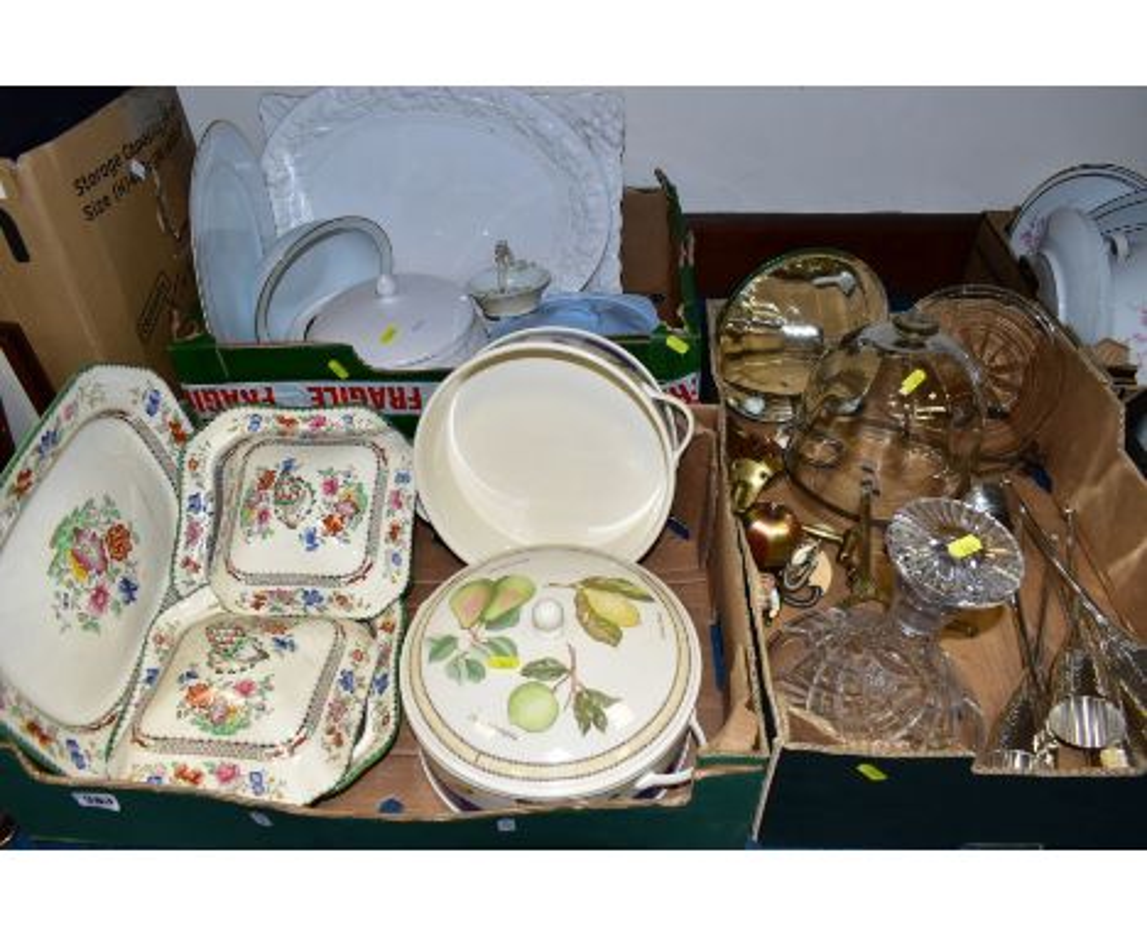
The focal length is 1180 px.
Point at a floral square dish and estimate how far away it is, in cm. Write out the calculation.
Pixel: (248, 704)
Edges: (121, 726), (371, 682)
Size in pixels = sqrt((371 - 121)^2 + (726 - 682)^2) = 254 px
Actual size: about 21.0 cm
Distance from the camera = focal length * actual size / size in pixels = 1180 * 21.0 / 254 = 97.6 cm
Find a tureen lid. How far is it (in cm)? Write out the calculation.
Pixel: (550, 675)
Edges: (403, 684), (699, 662)
Size in pixels = sqrt((699 - 403)^2 + (684 - 662)^2) = 297 px
Actual size: about 22.9 cm
Distance from the camera = focal length * actual size / size in pixels = 1180 * 22.9 / 297 = 91.0 cm
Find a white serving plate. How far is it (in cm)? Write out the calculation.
Pixel: (584, 121)
Edges: (265, 94), (621, 170)
Size in pixels = sqrt((621 - 265)^2 + (170 - 94)^2) = 364 px
Actual size: about 39.6 cm
Distance from the camera = focal length * actual size / size in pixels = 1180 * 39.6 / 364 = 128.4 cm
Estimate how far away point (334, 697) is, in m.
1.00
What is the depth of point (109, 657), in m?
1.01
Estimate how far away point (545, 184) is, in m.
1.30
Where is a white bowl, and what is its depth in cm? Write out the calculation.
Pixel: (545, 454)
Edges: (415, 447), (675, 464)
Size in pixels = sqrt((675 - 415)^2 + (464 - 447)^2) = 261 px
Actual size: about 23.8 cm
Distance from the camera = focal length * actual size / size in pixels = 1180 * 23.8 / 261 = 107.6 cm
